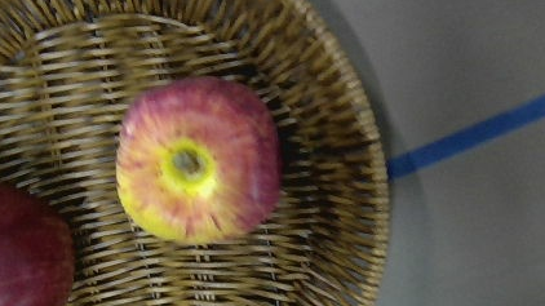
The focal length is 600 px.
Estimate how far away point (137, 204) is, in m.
0.233
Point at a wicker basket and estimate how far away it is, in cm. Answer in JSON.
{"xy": [25, 40], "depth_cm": 26.0}
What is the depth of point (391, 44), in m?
0.252
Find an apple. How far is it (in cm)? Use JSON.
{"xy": [198, 156], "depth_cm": 22.2}
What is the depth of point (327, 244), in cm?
26.0
